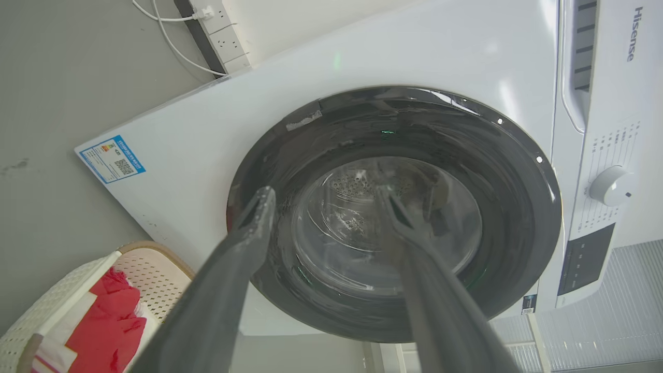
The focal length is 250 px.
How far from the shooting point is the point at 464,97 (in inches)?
10.92

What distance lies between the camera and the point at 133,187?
461 millimetres

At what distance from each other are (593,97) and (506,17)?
16.5 centimetres

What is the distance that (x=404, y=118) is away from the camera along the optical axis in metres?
0.295

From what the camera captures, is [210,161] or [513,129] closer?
[513,129]

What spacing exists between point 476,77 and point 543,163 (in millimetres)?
134

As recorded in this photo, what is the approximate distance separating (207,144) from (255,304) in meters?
0.397

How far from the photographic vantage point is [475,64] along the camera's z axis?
0.280 m

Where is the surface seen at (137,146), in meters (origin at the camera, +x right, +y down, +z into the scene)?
(-0.319, -0.051, 0.412)

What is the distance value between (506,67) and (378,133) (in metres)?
0.158

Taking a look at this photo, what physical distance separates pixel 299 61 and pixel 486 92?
224 mm

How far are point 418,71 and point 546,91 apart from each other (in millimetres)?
160

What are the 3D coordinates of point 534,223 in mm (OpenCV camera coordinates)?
(276, 62, 338)

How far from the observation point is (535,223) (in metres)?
0.337

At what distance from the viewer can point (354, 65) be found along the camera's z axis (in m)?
0.294

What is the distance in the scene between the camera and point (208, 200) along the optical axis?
44.3 cm

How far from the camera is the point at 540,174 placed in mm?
306

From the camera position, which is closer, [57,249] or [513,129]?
[513,129]

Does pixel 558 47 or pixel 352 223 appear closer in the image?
pixel 558 47

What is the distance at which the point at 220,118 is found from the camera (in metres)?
0.360

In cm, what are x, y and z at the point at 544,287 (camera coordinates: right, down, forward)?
(41.4, 21.3, 47.7)
